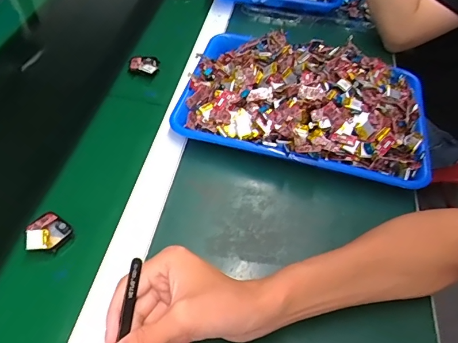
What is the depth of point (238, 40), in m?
0.545
